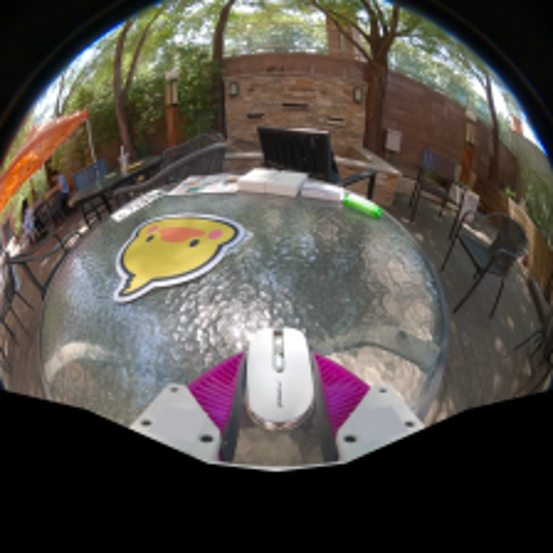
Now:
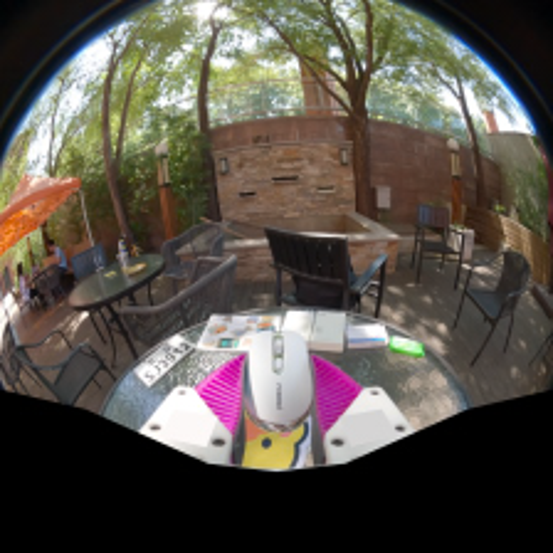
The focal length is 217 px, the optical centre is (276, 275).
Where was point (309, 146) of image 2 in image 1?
[323, 80]
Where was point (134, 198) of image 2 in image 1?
[140, 120]
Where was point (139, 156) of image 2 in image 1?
[149, 84]
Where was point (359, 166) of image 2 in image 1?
[372, 106]
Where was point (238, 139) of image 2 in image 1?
[251, 68]
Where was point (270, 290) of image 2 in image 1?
hidden
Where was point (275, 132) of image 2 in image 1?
[290, 65]
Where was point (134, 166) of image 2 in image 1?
[143, 92]
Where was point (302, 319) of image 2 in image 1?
[264, 173]
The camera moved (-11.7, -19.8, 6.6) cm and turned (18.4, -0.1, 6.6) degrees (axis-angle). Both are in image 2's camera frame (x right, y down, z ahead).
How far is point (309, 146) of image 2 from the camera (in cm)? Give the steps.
Same point in image 1: (323, 80)
Lens distortion: too large to triangulate
Estimated depth ≈ 344.7 cm
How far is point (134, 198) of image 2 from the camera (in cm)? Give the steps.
Same point in image 1: (140, 120)
Lens distortion: too large to triangulate
Estimated depth ≈ 340.4 cm
